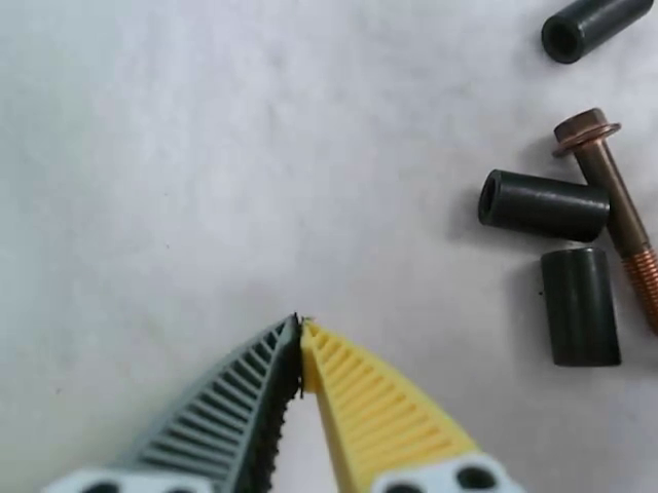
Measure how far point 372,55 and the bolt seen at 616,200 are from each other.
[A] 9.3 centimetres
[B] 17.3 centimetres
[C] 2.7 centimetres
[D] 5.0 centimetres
[A]
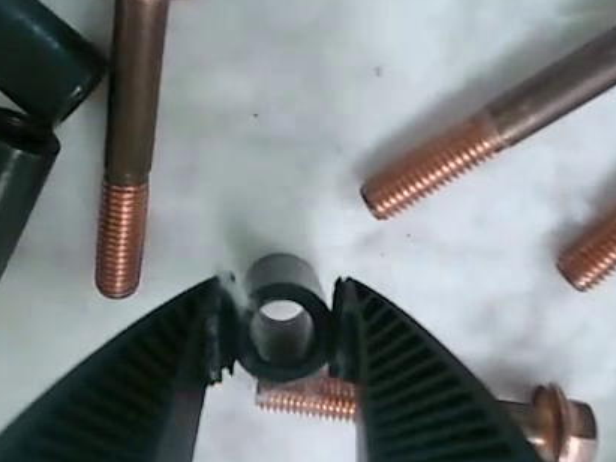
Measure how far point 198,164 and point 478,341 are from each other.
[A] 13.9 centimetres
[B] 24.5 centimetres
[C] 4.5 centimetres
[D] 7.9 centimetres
[D]
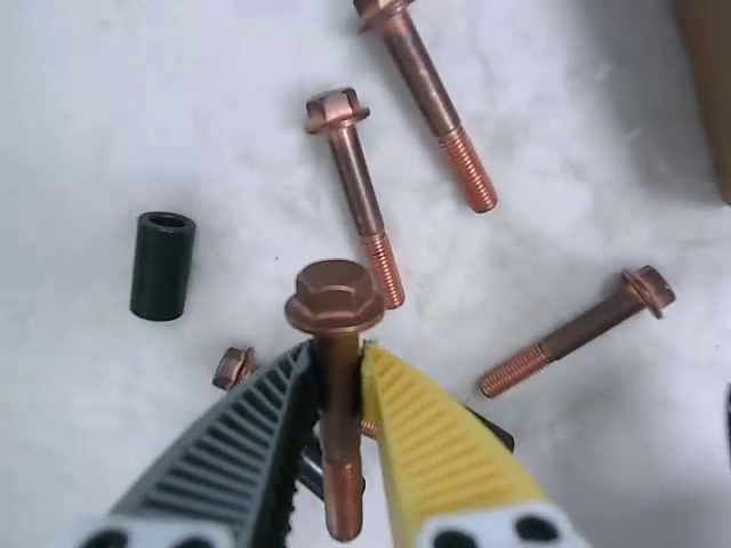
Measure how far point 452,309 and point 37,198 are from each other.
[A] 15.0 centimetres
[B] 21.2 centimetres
[A]
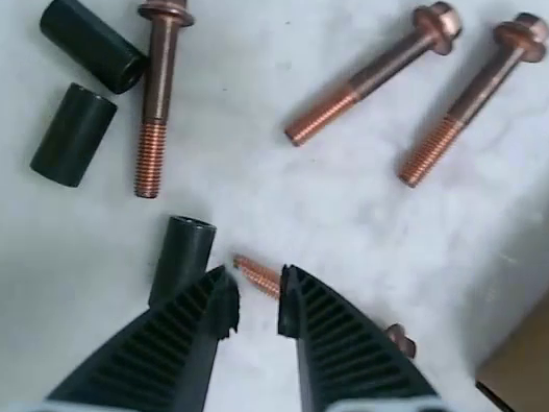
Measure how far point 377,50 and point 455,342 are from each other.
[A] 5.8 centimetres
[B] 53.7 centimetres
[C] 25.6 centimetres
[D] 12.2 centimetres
[D]
